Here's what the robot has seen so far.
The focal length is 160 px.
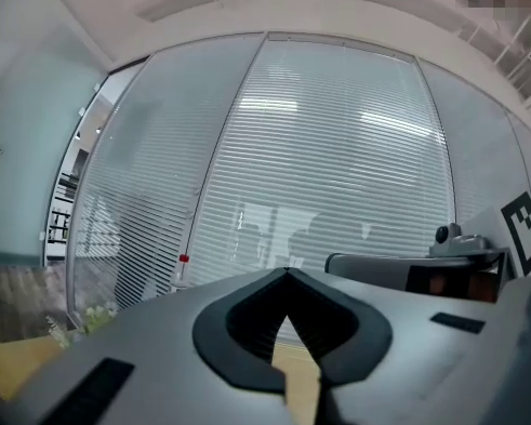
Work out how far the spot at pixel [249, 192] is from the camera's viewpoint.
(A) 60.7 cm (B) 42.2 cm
(A) 60.7 cm
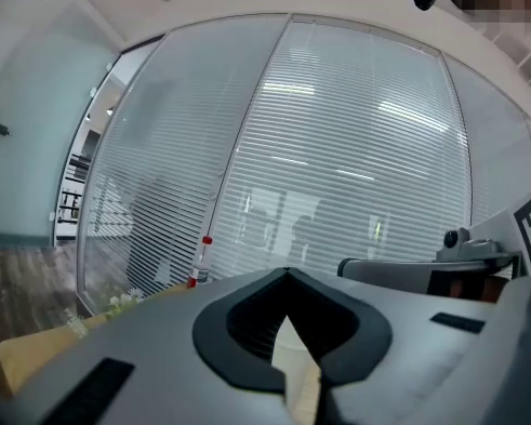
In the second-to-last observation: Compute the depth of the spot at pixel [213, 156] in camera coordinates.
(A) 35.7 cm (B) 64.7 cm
(B) 64.7 cm
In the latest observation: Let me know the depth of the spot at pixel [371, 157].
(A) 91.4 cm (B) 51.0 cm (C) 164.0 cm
(B) 51.0 cm
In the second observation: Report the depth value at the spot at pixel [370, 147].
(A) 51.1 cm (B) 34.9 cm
(A) 51.1 cm
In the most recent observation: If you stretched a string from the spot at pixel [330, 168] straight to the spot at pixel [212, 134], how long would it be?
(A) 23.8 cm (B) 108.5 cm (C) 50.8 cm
(C) 50.8 cm
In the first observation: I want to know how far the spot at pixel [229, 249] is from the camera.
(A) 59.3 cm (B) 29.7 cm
(A) 59.3 cm
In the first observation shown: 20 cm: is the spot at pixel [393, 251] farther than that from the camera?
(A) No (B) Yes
(B) Yes
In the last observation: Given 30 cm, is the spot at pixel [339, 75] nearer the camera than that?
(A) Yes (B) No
(B) No
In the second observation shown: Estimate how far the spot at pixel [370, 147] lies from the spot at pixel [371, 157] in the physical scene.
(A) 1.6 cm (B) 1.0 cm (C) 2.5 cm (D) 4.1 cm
(D) 4.1 cm
